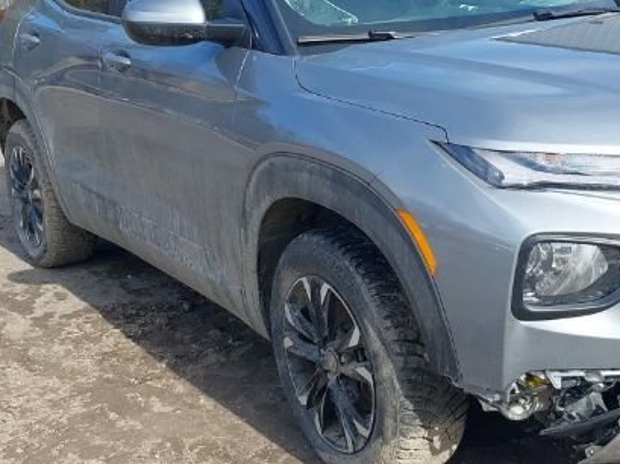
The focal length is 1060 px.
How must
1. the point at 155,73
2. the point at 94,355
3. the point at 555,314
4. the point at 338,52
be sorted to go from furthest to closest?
the point at 94,355 → the point at 155,73 → the point at 338,52 → the point at 555,314

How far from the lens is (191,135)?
3.67m

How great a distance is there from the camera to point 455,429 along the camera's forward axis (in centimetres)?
297

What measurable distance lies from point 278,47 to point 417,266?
0.99m

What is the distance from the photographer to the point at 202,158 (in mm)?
3636

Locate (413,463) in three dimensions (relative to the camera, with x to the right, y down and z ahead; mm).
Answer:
(292, 654, 2993)

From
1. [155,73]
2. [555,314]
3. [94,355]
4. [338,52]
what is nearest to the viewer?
[555,314]

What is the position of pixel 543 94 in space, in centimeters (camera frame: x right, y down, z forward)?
(59, -35, 264)

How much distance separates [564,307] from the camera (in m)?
2.44

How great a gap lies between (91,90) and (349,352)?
1965mm

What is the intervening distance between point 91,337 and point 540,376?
272 centimetres

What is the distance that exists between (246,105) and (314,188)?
18.4 inches

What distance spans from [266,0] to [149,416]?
62.2 inches

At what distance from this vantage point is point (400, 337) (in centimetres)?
285

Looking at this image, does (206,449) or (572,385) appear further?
(206,449)

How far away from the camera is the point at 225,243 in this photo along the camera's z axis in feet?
11.9

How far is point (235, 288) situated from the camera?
366 cm

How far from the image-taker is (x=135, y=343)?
4.66 m

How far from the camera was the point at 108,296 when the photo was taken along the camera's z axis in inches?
208

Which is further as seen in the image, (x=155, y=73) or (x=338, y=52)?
(x=155, y=73)

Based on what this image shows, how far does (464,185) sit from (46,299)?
10.9 ft

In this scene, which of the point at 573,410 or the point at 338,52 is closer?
the point at 573,410

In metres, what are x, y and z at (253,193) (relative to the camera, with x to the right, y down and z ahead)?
(-0.17, -0.12, 3.33)
